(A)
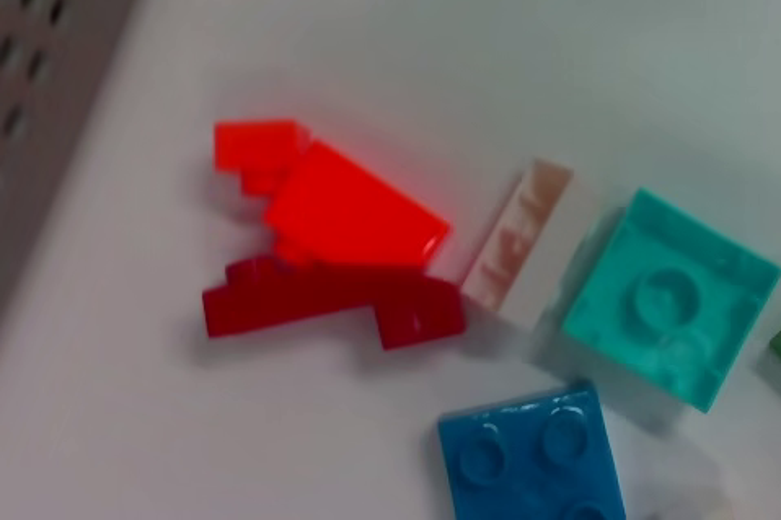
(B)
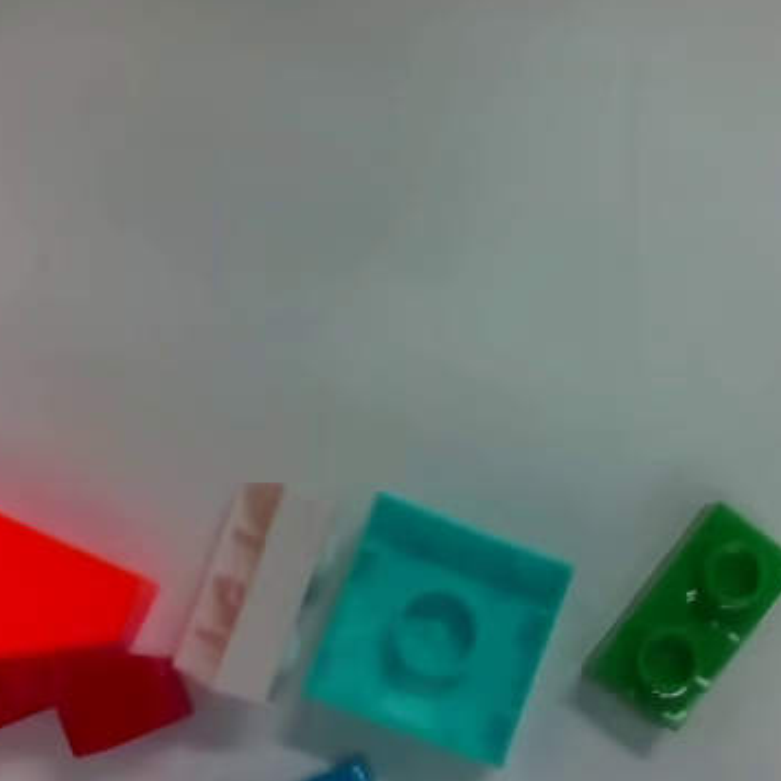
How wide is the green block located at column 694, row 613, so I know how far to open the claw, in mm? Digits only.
16
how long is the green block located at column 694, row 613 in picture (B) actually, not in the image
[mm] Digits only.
33
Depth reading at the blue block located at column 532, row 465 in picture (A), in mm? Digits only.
187
